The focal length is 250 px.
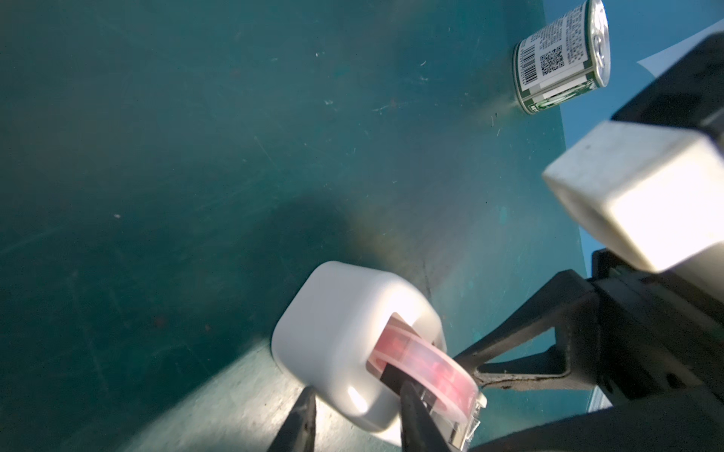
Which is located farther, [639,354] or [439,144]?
[439,144]

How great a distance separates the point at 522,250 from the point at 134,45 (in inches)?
12.19

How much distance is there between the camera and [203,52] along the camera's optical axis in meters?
0.098

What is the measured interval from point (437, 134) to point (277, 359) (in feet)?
0.542

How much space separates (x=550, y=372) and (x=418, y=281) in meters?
0.079

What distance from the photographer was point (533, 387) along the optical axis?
0.137 meters

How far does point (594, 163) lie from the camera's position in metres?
0.080

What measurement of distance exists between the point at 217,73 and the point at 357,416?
0.133 metres

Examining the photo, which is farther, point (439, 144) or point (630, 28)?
point (630, 28)

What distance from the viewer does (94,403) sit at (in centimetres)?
8.0

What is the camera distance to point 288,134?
0.117m

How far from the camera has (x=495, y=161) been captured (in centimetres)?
23.1

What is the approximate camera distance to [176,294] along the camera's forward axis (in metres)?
0.092

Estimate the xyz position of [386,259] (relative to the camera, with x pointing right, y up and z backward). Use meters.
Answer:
(0.016, -0.016, -0.152)

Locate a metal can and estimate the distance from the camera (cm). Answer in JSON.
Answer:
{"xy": [560, 59], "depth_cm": 22.8}

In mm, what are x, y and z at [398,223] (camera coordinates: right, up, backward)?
(24, 5, -158)

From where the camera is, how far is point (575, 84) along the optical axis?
232 millimetres
